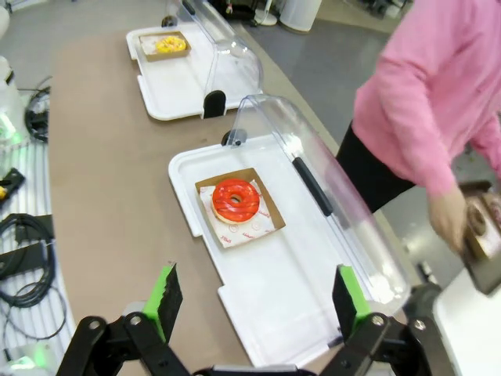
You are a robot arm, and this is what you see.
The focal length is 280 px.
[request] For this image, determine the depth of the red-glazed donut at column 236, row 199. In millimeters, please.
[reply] ~533 millimeters
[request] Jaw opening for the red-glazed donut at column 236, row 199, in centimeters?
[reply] ~8.8 centimeters
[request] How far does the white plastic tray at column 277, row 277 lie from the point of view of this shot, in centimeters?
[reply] ~49.4 centimeters
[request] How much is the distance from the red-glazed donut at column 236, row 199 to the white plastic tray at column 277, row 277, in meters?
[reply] ~0.164 meters
